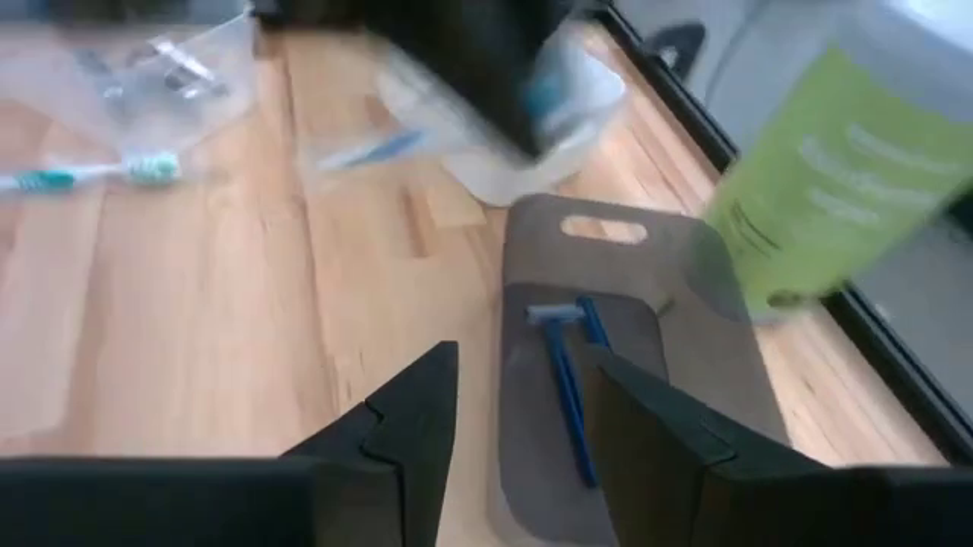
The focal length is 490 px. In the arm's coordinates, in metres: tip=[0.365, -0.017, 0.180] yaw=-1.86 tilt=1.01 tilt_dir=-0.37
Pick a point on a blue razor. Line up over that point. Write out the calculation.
Blue razor: pixel (566, 388)
Going straight down, the gripper lands at: (455, 526)
Offset right in the picture: about 0.068 m
Offset up in the picture: about 0.082 m
Picture right, in the arm's axes = (cos(yaw), sin(yaw)) = (cos(-1.86), sin(-1.86)) = (-0.285, -0.958)
Picture up, in the arm's axes = (-sin(yaw), cos(yaw)) = (0.958, -0.285)
Move = offset right * picture right + offset up * picture up = 0.068 * (-0.285, -0.958) + 0.082 * (0.958, -0.285) = (0.059, -0.089) m
New position = tip + move = (0.365, -0.017) + (0.059, -0.089) = (0.424, -0.106) m
Length of the move = sqrt(0.059^2 + (-0.089)^2) = 0.107 m
Lined up before moving (within 0.02 m)? 0.107 >= 0.02, so no
